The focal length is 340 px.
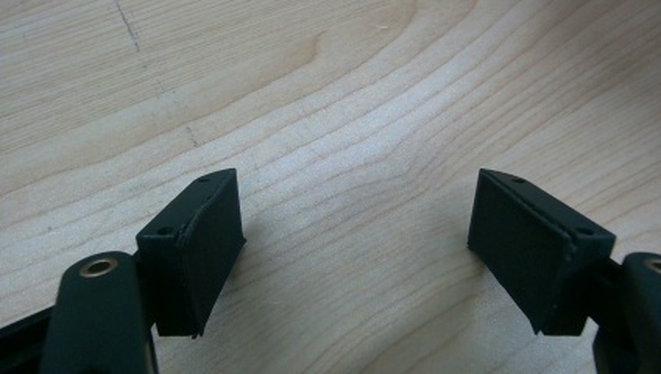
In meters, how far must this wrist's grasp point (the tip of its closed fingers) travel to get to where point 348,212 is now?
0.014

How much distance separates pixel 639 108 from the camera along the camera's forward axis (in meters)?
0.142

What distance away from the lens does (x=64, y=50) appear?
0.155 metres

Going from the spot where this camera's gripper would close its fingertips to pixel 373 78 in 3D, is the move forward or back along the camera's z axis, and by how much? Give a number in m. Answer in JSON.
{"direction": "forward", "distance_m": 0.035}

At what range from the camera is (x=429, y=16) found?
15.5 centimetres

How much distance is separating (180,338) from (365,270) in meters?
0.066

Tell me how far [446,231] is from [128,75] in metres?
0.149

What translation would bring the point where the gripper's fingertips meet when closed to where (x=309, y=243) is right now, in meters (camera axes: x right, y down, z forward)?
(-0.017, 0.013, 0.009)

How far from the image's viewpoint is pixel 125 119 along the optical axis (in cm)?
14.1

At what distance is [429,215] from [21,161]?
16.1cm

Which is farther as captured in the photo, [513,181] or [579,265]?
[513,181]

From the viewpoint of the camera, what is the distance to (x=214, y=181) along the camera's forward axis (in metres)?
0.089

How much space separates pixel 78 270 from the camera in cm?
6.4

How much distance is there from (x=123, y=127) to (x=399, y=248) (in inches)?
4.77

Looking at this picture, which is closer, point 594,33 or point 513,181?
point 513,181

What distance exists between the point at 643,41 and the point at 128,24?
23.9 cm

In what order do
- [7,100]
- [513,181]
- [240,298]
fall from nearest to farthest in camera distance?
1. [513,181]
2. [240,298]
3. [7,100]

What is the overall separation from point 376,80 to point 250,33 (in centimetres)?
6.3

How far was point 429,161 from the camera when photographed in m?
0.134

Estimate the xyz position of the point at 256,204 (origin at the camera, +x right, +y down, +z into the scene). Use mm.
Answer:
(-28, 7, 128)

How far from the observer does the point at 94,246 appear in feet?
0.395

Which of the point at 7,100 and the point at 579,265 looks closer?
the point at 579,265

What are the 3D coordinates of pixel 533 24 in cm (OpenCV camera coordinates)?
(9.3, -7.5, 15.4)

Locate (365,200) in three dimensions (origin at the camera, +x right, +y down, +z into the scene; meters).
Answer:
(0.013, 0.005, 0.129)

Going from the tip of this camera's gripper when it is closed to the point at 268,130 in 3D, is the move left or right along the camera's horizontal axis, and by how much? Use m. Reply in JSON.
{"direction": "left", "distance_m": 0.035}

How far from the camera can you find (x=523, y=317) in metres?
0.113

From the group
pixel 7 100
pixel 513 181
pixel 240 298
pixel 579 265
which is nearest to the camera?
pixel 579 265
